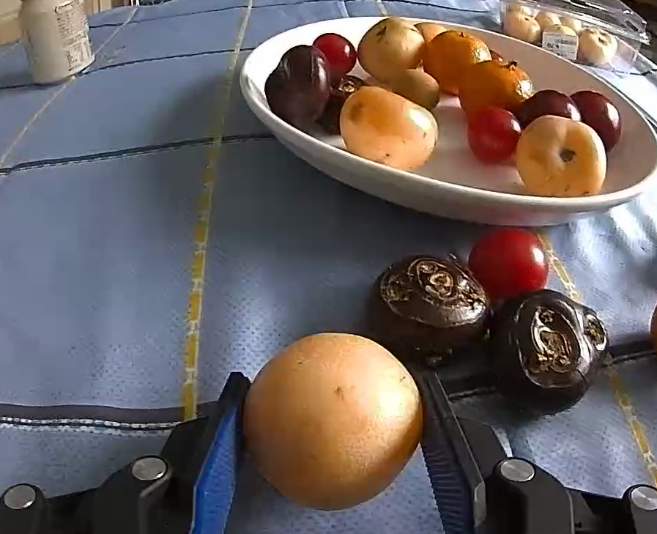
Prompt: If you measured straight from the pale orange round fruit located at (333,420) to the drink can located at (56,31) with a ruler, what would you get (cm)? Just the number.
Response: 39.5

Prompt: What's the 3D distance pixel (262,31) to pixel (266,462) (cm)? Just the number.
Response: 41.4

Prompt: What's farther from the viewpoint: the pale orange round fruit located at (333,420) or the drink can located at (56,31)?
Response: drink can

Prompt: What depth would a depth sensor at the camera report for pixel (262,31) (cm)? Just the number.
Response: 40.1

Prompt: What is the distance between the camera and pixel (591,343) (cm)? Just the number.
Response: 13.4

